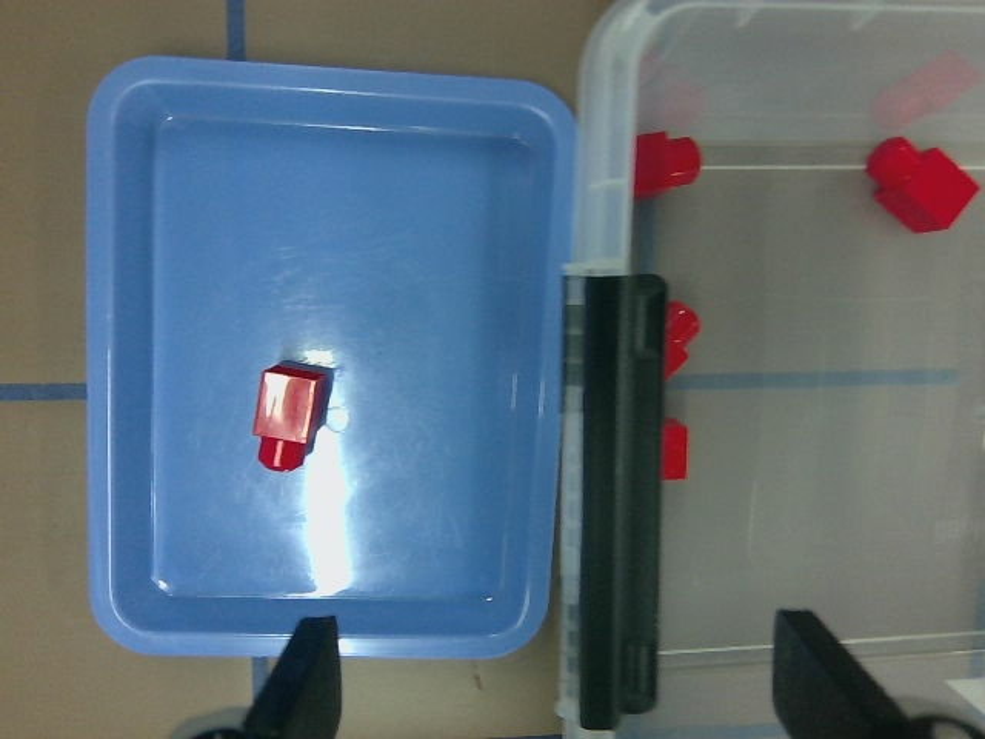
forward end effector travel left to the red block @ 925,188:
267 millimeters
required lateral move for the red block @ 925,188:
Right
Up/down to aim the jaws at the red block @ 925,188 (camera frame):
Up
